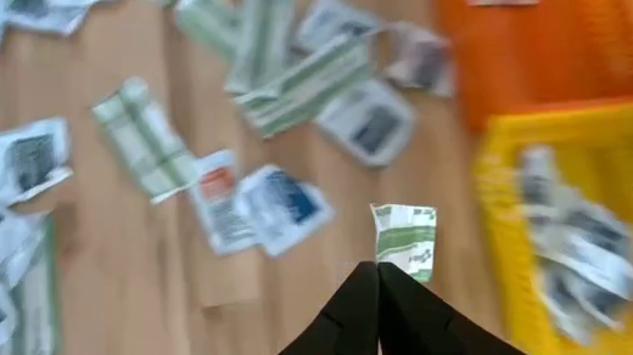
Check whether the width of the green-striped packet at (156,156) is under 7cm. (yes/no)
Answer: yes
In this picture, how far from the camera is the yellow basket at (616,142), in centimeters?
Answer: 26.1
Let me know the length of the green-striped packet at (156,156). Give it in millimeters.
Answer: 75
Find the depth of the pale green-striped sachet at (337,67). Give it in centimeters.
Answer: 26.6
